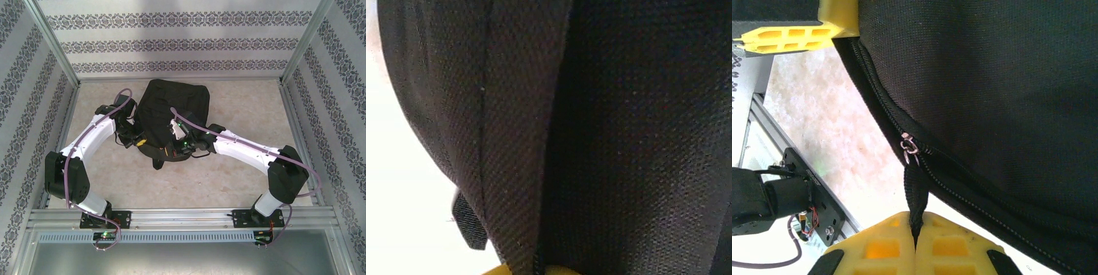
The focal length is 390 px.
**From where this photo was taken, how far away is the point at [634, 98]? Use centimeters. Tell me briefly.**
Depth: 7.0 centimetres.

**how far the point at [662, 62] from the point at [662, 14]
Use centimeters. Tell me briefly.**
That's roughly 0.8 centimetres.

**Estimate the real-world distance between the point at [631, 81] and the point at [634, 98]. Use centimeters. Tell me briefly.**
The distance is about 0.3 centimetres.

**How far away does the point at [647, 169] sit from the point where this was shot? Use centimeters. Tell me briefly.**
7.4 centimetres, roughly.

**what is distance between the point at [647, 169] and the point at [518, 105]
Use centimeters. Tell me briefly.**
Roughly 2.8 centimetres.

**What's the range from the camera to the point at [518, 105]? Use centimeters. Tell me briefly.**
It's 6.4 centimetres away.

